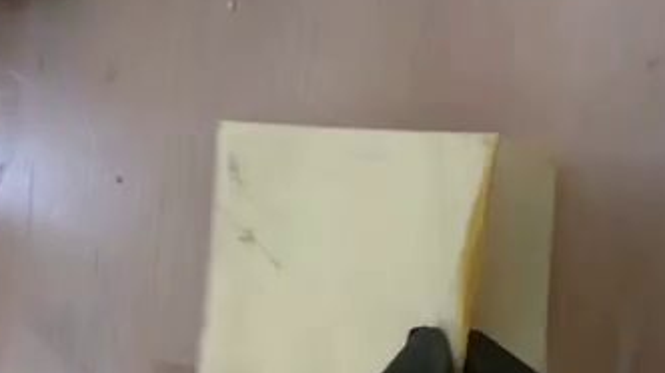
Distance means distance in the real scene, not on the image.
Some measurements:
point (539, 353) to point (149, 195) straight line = 3.8 inches.
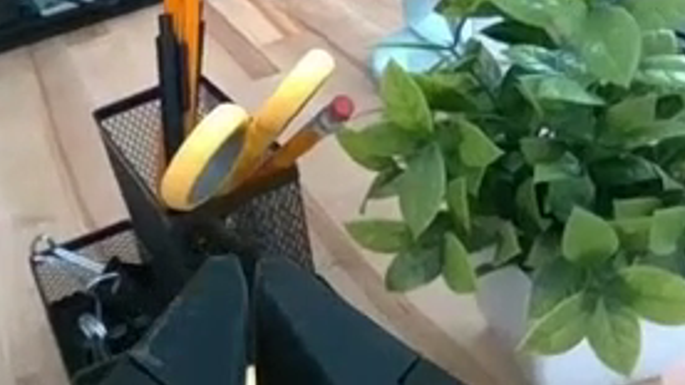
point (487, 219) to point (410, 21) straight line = 12.7 inches.
